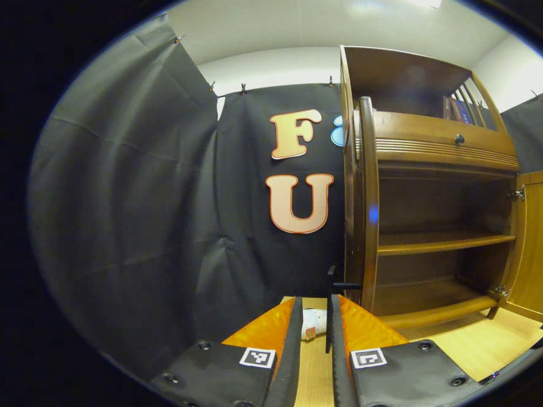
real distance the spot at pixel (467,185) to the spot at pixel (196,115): 1304 mm.
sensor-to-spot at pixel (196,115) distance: 834 mm.
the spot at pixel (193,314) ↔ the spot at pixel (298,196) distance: 774 mm.
